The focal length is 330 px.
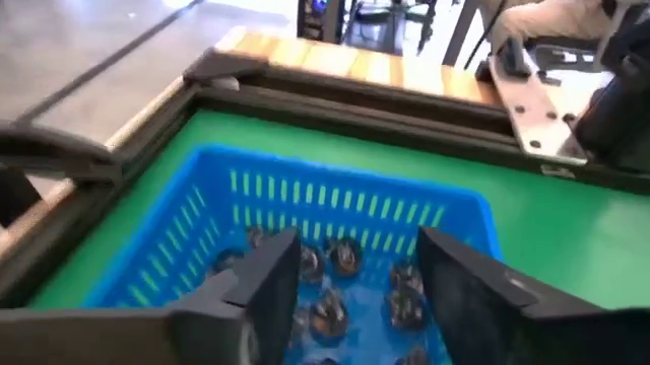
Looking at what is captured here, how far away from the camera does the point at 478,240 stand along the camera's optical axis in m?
0.148

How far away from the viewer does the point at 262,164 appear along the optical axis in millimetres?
178

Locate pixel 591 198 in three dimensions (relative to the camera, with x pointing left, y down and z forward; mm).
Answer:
(-193, 9, 238)

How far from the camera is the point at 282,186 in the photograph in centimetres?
18.3

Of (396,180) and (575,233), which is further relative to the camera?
(575,233)

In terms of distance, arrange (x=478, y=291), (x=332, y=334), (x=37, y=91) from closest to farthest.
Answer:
(x=478, y=291) → (x=332, y=334) → (x=37, y=91)

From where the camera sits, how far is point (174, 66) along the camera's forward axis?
69.20 inches

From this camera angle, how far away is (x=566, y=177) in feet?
0.817

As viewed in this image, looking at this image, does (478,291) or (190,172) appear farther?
(190,172)

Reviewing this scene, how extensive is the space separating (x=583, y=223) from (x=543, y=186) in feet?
0.118

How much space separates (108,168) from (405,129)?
206mm

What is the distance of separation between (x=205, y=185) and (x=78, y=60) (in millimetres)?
2099

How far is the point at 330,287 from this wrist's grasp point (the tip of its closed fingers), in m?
0.066

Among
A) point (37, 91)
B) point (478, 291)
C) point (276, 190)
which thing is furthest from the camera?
point (37, 91)

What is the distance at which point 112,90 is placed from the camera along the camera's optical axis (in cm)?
155.0

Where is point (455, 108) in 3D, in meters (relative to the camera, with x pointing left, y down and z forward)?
(-0.110, -0.066, 0.284)

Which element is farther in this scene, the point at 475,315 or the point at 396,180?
the point at 396,180

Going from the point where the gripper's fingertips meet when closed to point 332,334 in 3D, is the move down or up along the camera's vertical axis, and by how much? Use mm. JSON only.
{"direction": "down", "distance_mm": 48}

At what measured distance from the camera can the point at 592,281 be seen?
18.7 centimetres

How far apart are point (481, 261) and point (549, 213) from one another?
184 mm

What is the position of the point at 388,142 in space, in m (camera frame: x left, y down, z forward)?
(-0.049, -0.034, 0.264)

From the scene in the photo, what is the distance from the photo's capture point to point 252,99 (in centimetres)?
27.7

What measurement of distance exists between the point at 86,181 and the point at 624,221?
1.141 feet

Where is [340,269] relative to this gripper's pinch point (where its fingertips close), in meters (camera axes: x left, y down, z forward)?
(0.003, 0.025, 0.062)

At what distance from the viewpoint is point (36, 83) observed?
1545 millimetres

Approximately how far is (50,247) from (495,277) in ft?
0.647

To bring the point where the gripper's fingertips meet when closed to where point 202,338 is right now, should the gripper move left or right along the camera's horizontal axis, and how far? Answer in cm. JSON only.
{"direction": "left", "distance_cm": 2.7}
